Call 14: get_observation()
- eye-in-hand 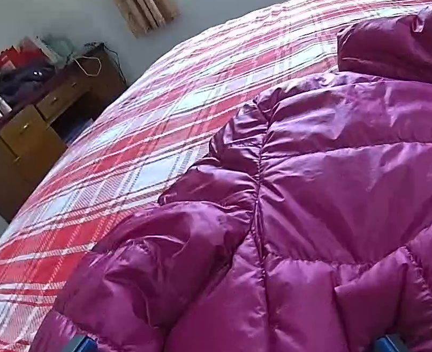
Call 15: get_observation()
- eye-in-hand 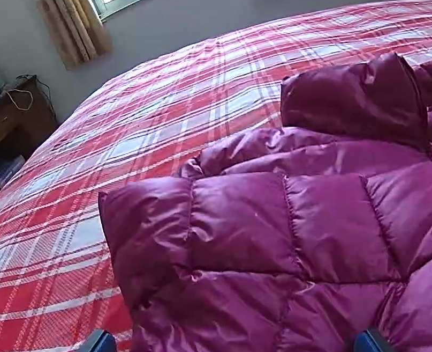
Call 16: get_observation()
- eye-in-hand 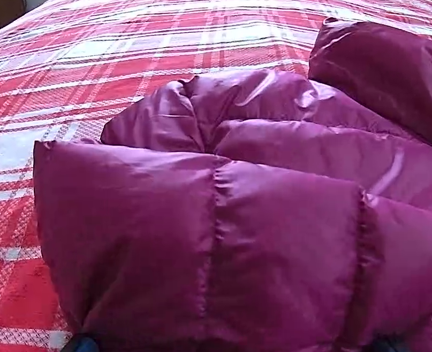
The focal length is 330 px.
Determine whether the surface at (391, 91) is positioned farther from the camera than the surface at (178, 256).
Yes
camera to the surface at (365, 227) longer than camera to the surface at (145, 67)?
No
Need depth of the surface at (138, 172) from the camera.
8.9 cm
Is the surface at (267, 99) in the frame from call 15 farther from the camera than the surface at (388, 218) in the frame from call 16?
Yes
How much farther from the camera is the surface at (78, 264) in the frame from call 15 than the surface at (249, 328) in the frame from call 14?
14.8 cm
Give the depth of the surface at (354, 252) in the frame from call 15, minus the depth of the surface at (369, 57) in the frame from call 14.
-10.4 cm
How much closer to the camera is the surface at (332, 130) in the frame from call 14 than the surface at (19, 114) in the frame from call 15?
160.4 cm
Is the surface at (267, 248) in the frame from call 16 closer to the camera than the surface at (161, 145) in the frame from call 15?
Yes
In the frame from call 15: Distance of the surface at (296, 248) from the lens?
11.8 cm
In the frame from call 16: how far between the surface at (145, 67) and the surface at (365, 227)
22.3 cm
